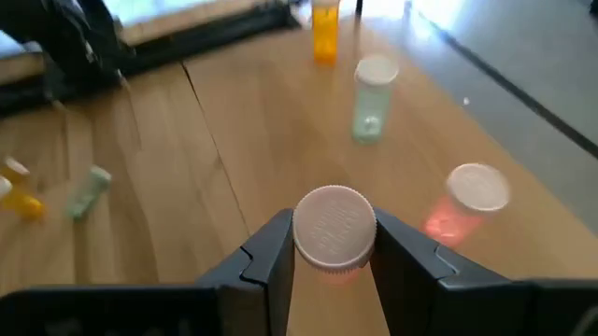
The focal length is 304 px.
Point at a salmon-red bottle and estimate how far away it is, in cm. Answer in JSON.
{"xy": [334, 231], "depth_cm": 9.1}
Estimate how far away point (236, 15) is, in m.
0.589
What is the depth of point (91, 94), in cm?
50.6
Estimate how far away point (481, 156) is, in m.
0.226
